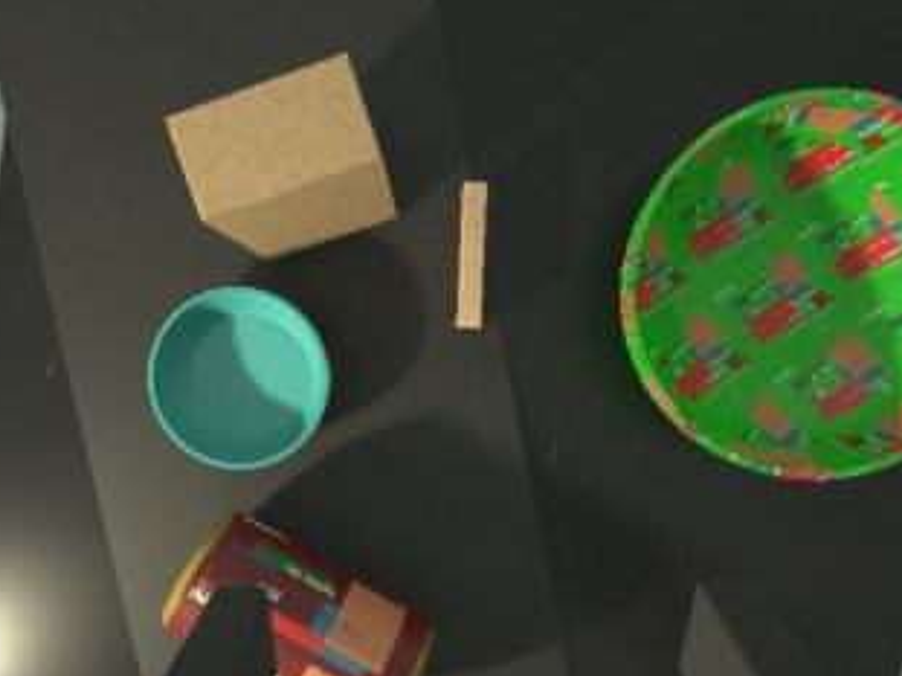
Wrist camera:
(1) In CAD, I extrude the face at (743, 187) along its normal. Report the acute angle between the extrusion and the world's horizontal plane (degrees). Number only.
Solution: 58
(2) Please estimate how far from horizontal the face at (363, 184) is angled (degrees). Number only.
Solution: 90
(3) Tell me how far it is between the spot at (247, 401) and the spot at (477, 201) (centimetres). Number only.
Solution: 16
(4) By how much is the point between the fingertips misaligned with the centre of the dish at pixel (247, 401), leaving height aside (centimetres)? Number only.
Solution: 11
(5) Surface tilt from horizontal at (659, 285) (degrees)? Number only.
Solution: 33
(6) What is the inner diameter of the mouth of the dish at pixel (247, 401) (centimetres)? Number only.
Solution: 9
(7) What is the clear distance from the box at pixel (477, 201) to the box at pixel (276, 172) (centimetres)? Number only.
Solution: 3
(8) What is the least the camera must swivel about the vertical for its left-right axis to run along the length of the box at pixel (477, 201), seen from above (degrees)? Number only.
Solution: 88
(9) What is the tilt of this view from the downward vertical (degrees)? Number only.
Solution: 2
